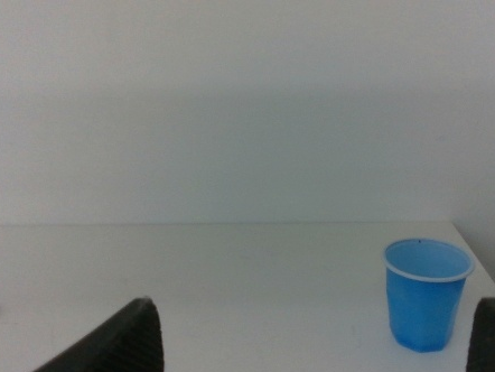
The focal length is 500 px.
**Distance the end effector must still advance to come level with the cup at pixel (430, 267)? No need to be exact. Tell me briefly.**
Around 28 centimeters to go.

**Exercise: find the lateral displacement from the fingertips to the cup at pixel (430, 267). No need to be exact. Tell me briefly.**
Roughly 11 centimeters to the right.

